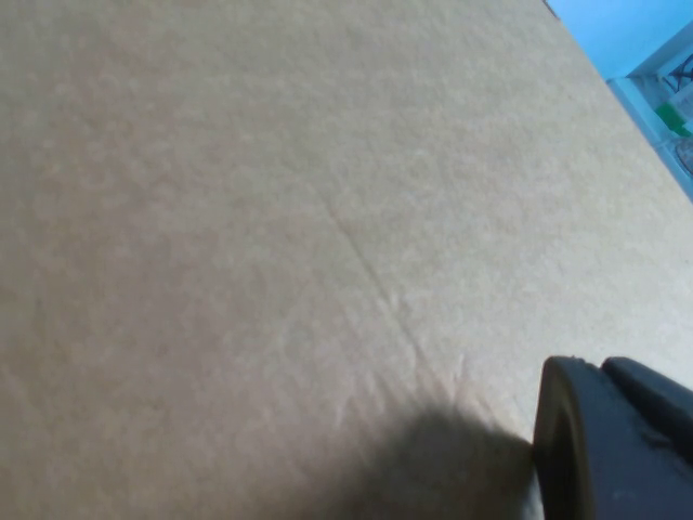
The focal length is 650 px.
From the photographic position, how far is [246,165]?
4.75 inches

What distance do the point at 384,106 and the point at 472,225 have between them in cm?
3.4

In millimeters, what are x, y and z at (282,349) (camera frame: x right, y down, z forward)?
(-9, 13, 106)

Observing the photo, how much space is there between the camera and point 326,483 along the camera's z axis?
9.9 centimetres

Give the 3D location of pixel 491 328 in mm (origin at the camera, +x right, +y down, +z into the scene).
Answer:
(31, 12, 134)

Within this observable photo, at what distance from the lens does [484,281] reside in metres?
0.140

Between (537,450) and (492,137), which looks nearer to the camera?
(537,450)

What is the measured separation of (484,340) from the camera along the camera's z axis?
13.1 centimetres

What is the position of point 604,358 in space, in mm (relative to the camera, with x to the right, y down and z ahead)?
(60, 20, 149)

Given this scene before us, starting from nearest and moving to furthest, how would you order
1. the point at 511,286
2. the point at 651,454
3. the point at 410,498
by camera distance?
the point at 651,454
the point at 410,498
the point at 511,286

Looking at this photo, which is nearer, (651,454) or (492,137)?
(651,454)

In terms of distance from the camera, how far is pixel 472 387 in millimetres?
124

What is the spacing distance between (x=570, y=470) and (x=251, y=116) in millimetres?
84

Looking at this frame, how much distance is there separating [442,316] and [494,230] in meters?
0.033

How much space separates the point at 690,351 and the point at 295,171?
0.115 metres

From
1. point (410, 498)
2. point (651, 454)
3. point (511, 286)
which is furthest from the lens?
point (511, 286)

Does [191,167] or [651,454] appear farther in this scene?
[191,167]

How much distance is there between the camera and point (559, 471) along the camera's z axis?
103 millimetres

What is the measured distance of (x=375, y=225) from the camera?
0.131 meters

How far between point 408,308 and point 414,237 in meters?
0.017

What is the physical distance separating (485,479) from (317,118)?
0.255ft

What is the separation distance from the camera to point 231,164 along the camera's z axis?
119 mm

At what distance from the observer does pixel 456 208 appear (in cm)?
14.7
